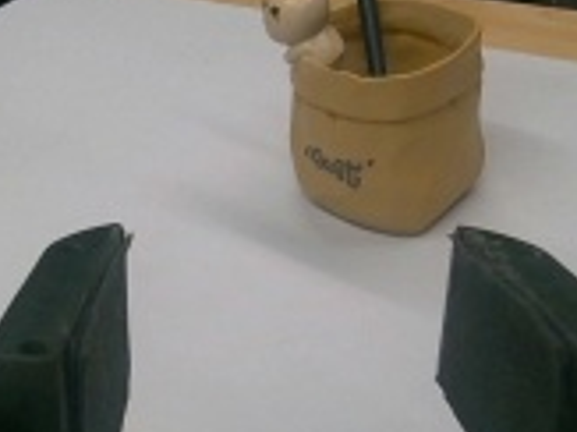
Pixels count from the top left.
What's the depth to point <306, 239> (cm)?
35
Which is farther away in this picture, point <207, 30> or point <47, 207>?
point <207, 30>
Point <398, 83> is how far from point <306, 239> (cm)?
9
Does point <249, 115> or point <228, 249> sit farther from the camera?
point <249, 115>
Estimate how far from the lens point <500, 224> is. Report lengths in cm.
34
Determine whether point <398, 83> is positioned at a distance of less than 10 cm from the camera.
no
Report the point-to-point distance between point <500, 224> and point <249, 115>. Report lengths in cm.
17
